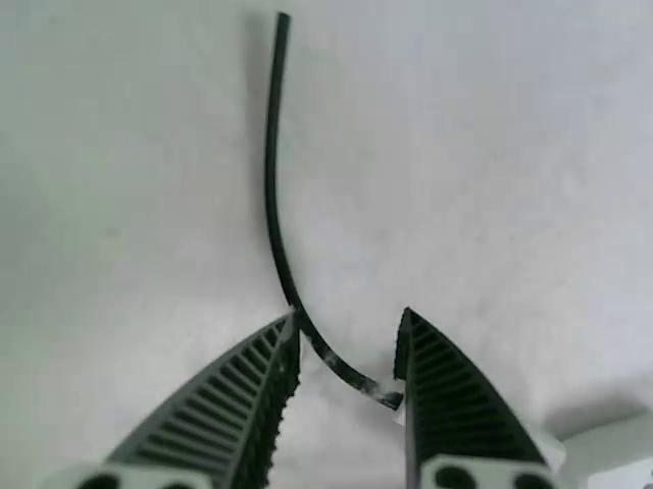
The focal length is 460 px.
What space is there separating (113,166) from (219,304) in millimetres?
49

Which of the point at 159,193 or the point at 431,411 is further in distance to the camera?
the point at 159,193

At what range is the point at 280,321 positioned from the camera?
117mm

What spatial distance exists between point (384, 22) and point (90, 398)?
0.458ft

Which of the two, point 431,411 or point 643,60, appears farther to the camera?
point 643,60

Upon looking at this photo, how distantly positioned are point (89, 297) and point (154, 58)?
70 mm

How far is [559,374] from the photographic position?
165 millimetres

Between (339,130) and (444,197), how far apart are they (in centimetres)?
3.9

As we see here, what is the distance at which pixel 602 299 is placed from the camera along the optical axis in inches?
6.41

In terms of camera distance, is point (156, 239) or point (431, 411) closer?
point (431, 411)

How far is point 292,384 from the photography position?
0.377ft

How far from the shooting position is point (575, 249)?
0.517 feet

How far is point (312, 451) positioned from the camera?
15.1 cm

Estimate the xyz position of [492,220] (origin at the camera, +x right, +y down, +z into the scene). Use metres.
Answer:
(0.057, -0.006, 0.150)

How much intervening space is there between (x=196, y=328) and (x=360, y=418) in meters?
0.061

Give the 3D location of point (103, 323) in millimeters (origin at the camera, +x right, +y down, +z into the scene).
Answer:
(-62, 24, 135)

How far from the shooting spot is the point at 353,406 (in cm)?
15.0

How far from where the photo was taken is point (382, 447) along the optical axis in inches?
6.09

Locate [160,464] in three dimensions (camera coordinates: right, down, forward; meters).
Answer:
(-0.026, 0.038, 0.078)

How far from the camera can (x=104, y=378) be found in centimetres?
13.7

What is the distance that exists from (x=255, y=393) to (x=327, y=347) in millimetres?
52
